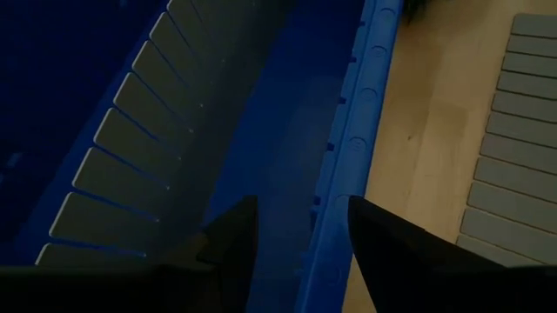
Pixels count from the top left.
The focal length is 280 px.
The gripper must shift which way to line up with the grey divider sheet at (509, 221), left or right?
It's right for the grey divider sheet at (509, 221).
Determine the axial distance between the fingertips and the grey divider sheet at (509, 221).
Something like 5.9 inches.
